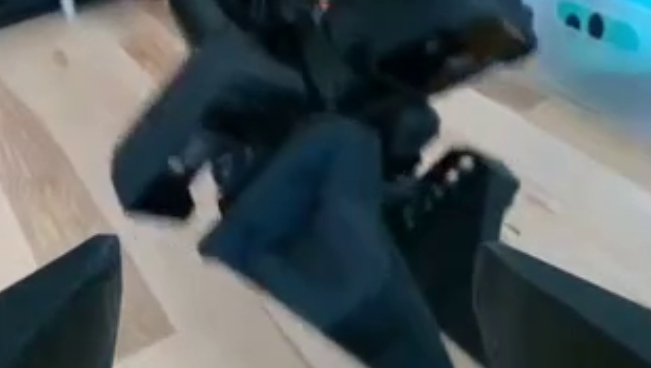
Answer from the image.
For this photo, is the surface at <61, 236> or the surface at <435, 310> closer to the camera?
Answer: The surface at <435, 310>
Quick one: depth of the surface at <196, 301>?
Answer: 34.6 cm
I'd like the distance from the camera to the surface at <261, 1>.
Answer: 25.6 cm
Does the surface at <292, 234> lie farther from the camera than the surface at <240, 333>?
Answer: No
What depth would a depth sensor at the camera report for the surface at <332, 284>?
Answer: 19.5 cm
